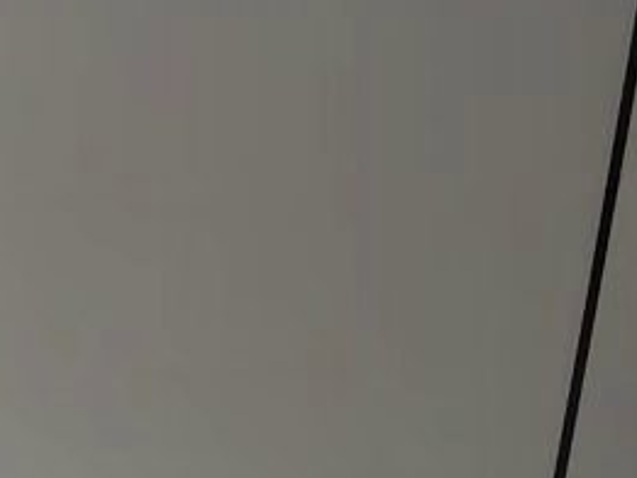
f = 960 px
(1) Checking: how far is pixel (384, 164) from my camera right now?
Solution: I'd estimate 385 mm.
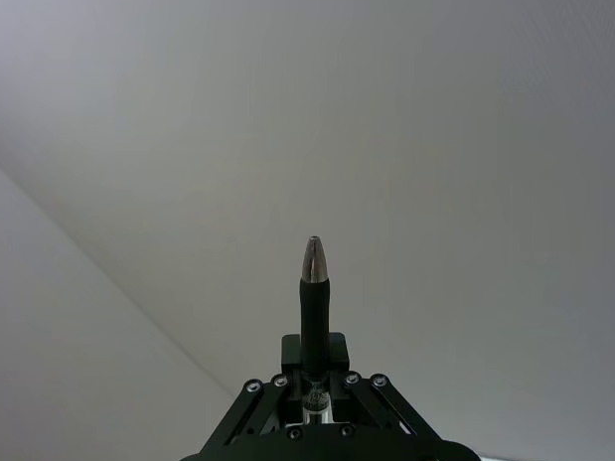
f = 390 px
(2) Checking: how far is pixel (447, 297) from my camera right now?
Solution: I'd estimate 377 mm.
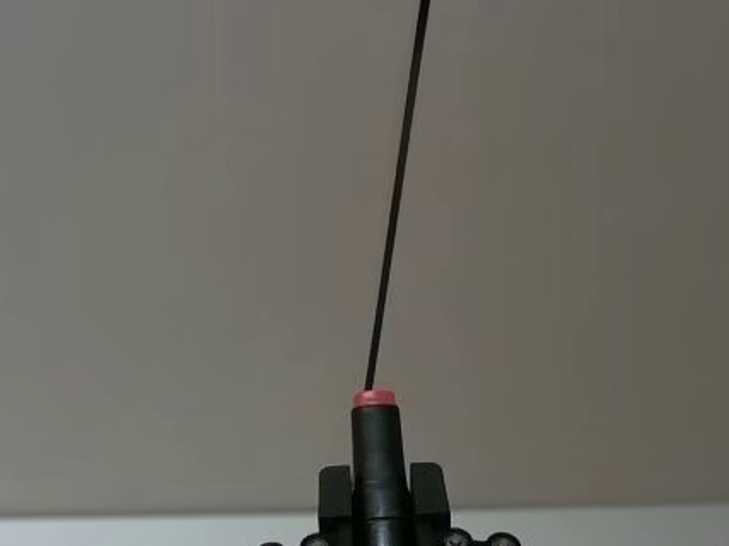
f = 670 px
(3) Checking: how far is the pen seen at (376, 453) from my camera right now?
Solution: I'd estimate 156 mm.
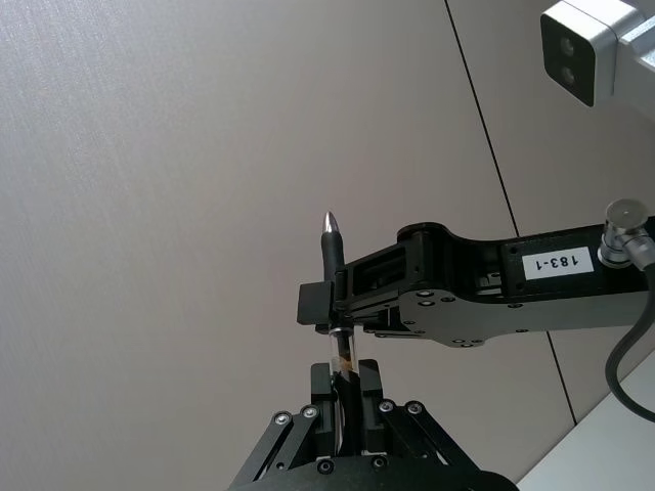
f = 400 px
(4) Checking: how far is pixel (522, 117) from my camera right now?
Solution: I'd estimate 552 mm.
